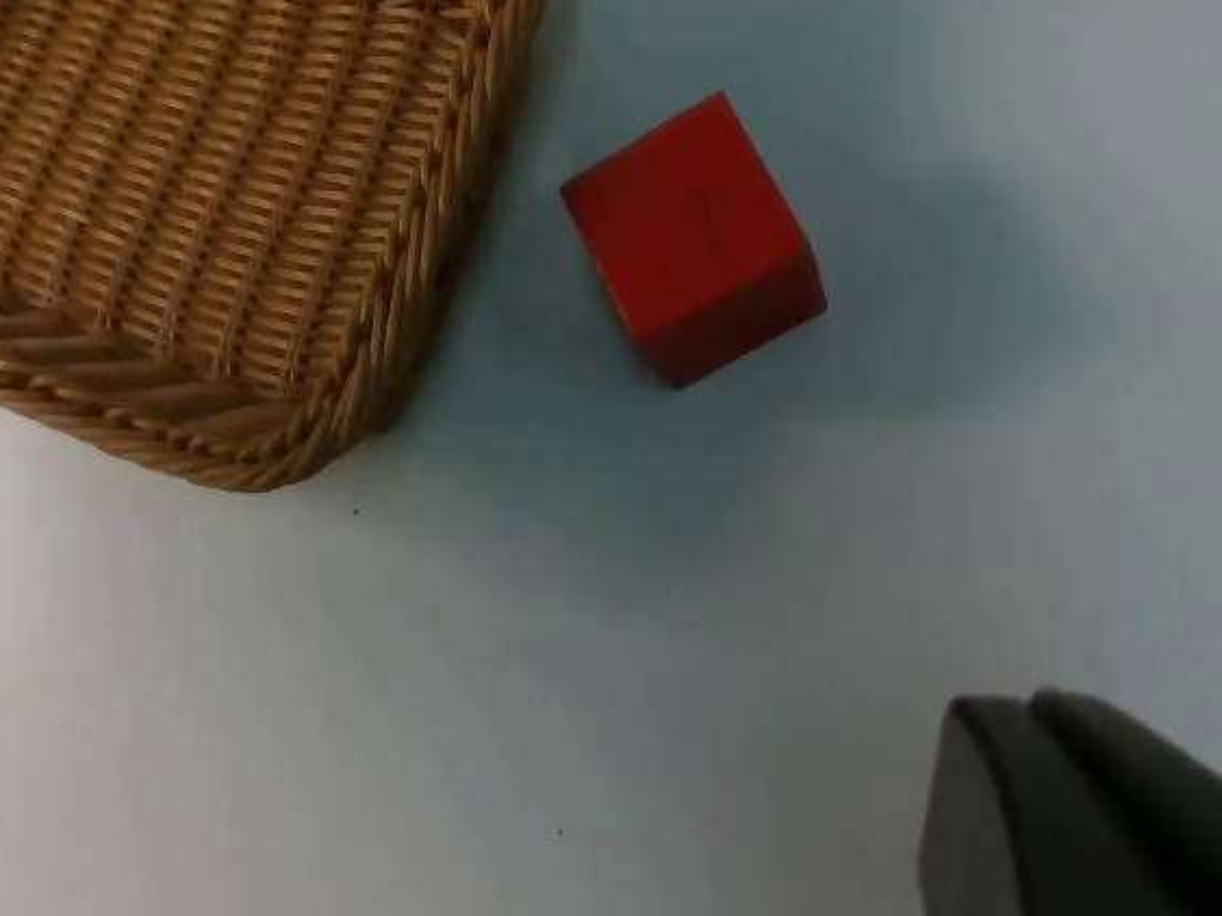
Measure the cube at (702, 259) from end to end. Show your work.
Real span ≈ 6.6 cm
Edges: (637, 139), (752, 351)
Apparent span = √((752 − 637)² + (351 − 139)²) = 241 px
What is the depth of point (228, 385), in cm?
40.5
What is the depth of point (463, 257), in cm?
40.1
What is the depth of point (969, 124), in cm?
36.2
